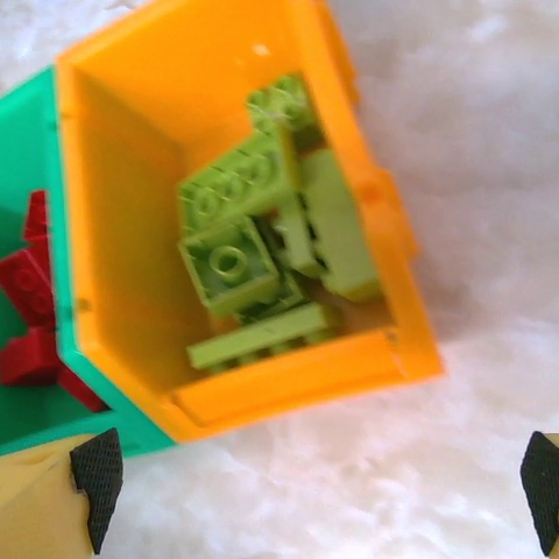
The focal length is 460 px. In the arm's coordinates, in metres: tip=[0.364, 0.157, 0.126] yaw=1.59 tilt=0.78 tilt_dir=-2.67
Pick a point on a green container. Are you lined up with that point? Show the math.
Green container: at (2, 156)
Where the gripper would land if it went straight down: (422, 424)
Gap right in the picture ≈ -0.207 m
Gap up in the picture ≈ 0.139 m
Picture right, in the arm's axes = (cos(yaw), sin(yaw)) = (cos(1.59), sin(1.59)) = (-0.019, 1.000)
Picture up, in the arm's axes = (-sin(yaw), cos(yaw)) = (-1.000, -0.019)
Move = gap right * picture right + gap up * picture up = -0.207 * (-0.019, 1.000) + 0.139 * (-1.000, -0.019) = (-0.135, -0.210) m
Target = tip + move = (0.364, 0.157) + (-0.135, -0.210) = (0.229, -0.053) m
Length of the move = sqrt((-0.135)^2 + (-0.210)^2) = 0.250 m
Lined up (within 0.02 m)? 0.250 >= 0.02, so no
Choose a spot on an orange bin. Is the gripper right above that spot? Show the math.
Orange bin: at (155, 87)
Where the gripper would land if it went straight down: (422, 424)
Gap right in the picture ≈ -0.112 m
Gap up in the picture ≈ 0.160 m
Picture right, in the arm's axes = (cos(yaw), sin(yaw)) = (cos(1.59), sin(1.59)) = (-0.019, 1.000)
Picture up, in the arm's axes = (-sin(yaw), cos(yaw)) = (-1.000, -0.019)
Move = gap right * picture right + gap up * picture up = -0.112 * (-0.019, 1.000) + 0.160 * (-1.000, -0.019) = (-0.158, -0.115) m
Target = tip + move = (0.364, 0.157) + (-0.158, -0.115) = (0.206, 0.042) m
Length of the move = sqrt((-0.158)^2 + (-0.115)^2) = 0.195 m
Lined up (within 0.02 m)? 0.195 >= 0.02, so no
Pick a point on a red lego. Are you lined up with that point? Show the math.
Red lego: at (28, 360)
Where the gripper would land if it went straight down: (422, 424)
Gap right in the picture ≈ -0.197 m
Gap up in the picture ≈ 0.031 m
Picture right, in the arm's axes = (cos(yaw), sin(yaw)) = (cos(1.59), sin(1.59)) = (-0.019, 1.000)
Picture up, in the arm's axes = (-sin(yaw), cos(yaw)) = (-1.000, -0.019)
Move = gap right * picture right + gap up * picture up = -0.197 * (-0.019, 1.000) + 0.031 * (-1.000, -0.019) = (-0.027, -0.198) m
Target = tip + move = (0.364, 0.157) + (-0.027, -0.198) = (0.337, -0.041) m
Length of the move = sqrt((-0.027)^2 + (-0.198)^2) = 0.200 m
Lined up (within 0.02 m)? 0.200 >= 0.02, so no
